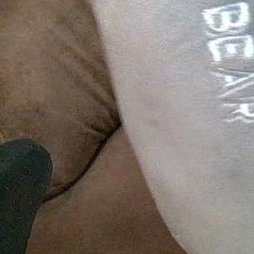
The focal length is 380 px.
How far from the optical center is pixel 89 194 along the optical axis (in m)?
0.609

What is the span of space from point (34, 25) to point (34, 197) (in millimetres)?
526

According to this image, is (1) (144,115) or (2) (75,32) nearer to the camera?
(1) (144,115)

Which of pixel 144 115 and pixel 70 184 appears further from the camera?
pixel 70 184

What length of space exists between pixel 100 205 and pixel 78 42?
25.9 cm

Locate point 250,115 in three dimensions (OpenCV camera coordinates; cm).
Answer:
(6.6, -0.6, 20.1)

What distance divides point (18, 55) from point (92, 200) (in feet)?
0.805

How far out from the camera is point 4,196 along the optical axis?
0.071 metres

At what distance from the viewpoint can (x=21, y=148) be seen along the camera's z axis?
91mm

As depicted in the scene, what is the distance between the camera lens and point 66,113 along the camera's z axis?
23.91 inches

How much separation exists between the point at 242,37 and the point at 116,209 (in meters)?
0.426

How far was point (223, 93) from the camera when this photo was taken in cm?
20.0

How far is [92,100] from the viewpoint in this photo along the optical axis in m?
0.647

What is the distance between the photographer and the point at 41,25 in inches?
22.80

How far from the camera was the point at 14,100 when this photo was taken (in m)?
0.544

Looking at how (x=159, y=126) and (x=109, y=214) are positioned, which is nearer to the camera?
(x=159, y=126)

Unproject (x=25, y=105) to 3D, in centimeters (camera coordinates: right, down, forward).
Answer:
(-14.4, -3.1, 55.3)
